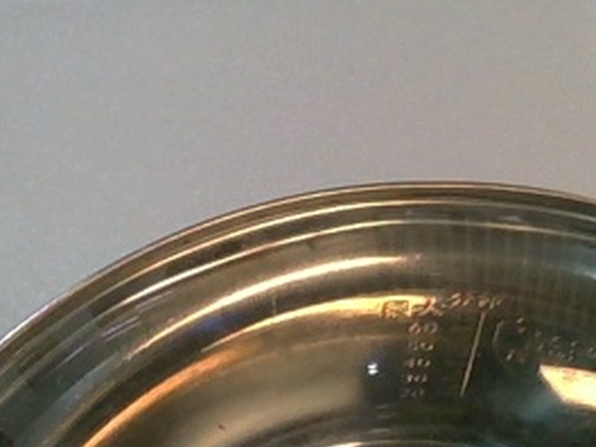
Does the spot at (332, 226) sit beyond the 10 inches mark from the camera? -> Nope
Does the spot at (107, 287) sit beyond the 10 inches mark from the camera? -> Nope
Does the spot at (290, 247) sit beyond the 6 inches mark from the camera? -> Yep
